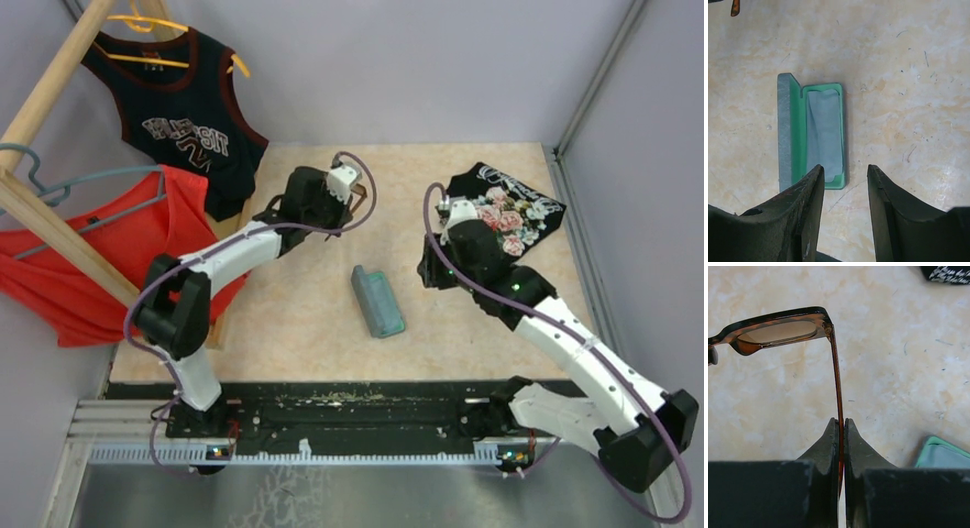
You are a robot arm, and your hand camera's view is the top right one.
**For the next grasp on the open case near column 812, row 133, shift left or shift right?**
Left, that's it.

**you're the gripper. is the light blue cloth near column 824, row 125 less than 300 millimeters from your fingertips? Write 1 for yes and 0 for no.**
1

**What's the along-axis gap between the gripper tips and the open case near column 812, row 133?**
The open case near column 812, row 133 is 14.7 centimeters ahead.

